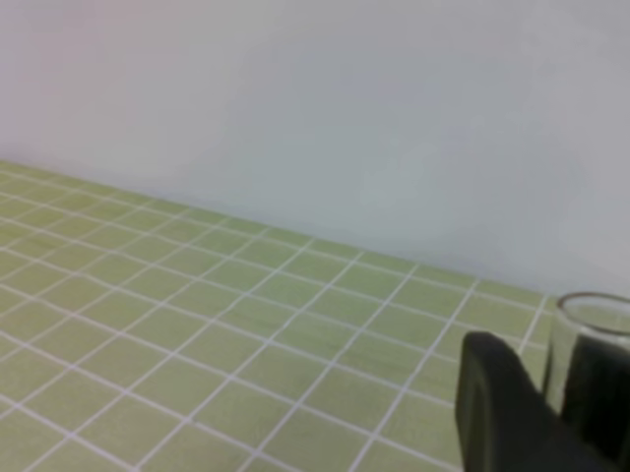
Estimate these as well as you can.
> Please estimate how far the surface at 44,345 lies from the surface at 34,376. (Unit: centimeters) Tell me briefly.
A string stretched from the surface at 44,345 to the surface at 34,376 would measure 3.2 centimetres.
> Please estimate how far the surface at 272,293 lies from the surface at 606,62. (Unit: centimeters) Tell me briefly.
A string stretched from the surface at 272,293 to the surface at 606,62 would measure 26.0 centimetres.
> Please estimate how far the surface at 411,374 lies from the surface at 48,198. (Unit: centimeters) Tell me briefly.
A string stretched from the surface at 411,374 to the surface at 48,198 would measure 44.2 centimetres.
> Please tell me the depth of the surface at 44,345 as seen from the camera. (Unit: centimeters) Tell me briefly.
In camera coordinates, the surface at 44,345 has a depth of 39.8 centimetres.
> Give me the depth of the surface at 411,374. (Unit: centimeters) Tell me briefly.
The surface at 411,374 appears at a camera distance of 35.5 centimetres.
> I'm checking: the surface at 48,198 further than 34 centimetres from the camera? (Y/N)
Y.
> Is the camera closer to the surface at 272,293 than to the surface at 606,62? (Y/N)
N.
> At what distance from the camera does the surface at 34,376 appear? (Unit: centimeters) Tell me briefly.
Seen from the camera, the surface at 34,376 lies at a depth of 36.9 centimetres.
